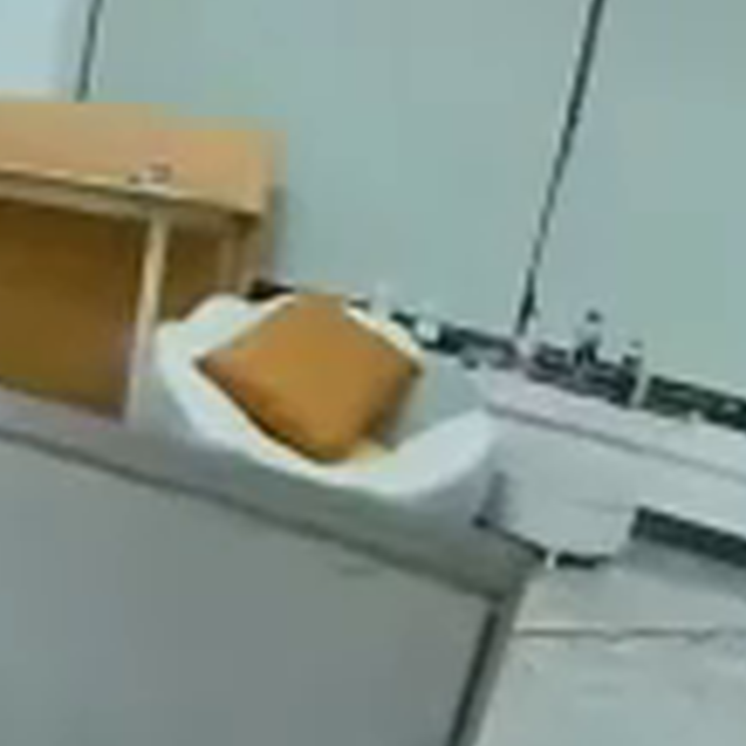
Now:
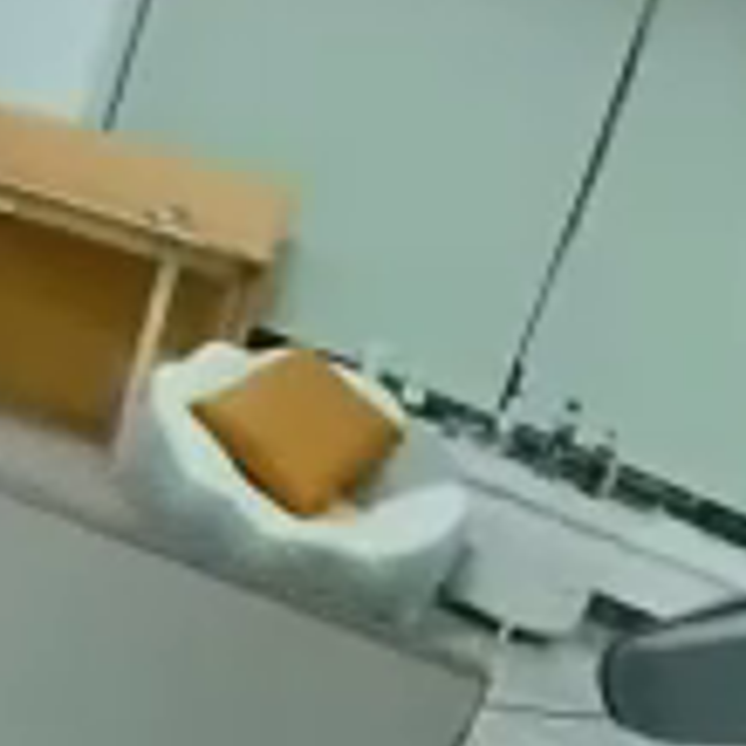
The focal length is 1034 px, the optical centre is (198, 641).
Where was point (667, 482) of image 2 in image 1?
[700, 387]
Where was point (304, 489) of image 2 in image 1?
[323, 435]
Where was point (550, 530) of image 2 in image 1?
[585, 449]
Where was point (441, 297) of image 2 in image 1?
[443, 226]
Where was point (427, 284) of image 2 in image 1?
[428, 214]
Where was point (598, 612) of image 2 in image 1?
[648, 529]
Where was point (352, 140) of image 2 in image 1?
[330, 78]
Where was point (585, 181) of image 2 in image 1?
[575, 89]
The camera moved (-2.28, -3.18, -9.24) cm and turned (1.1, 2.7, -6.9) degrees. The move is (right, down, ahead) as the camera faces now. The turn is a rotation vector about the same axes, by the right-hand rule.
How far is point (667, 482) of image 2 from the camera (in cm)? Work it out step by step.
Match in image 1: (700, 387)
Lens distortion: too large to triangulate
Depth ≈ 331.9 cm
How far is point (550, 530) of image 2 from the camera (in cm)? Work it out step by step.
Match in image 1: (585, 449)
Lens distortion: too large to triangulate
Depth ≈ 291.9 cm
